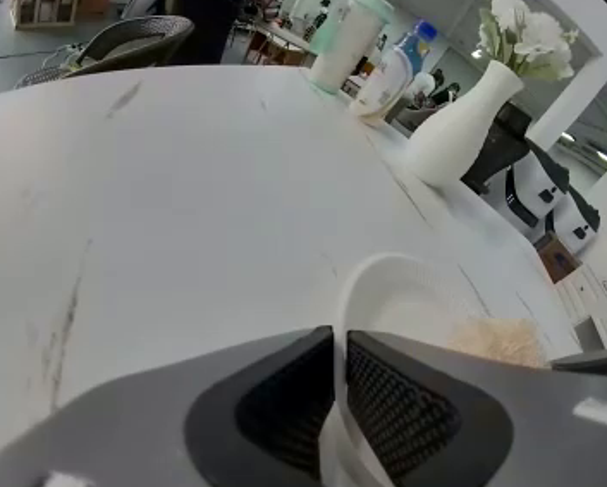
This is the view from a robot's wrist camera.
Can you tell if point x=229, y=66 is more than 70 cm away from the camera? no
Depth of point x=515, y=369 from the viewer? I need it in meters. Its depth is about 0.061 m.
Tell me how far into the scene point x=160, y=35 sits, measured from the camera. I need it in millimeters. About 650 mm.
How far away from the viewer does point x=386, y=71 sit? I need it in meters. Around 0.344 m.
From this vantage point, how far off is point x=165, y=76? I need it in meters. 0.207 m or so.
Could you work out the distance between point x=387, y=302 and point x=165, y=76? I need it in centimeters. Approximately 27.5 cm.
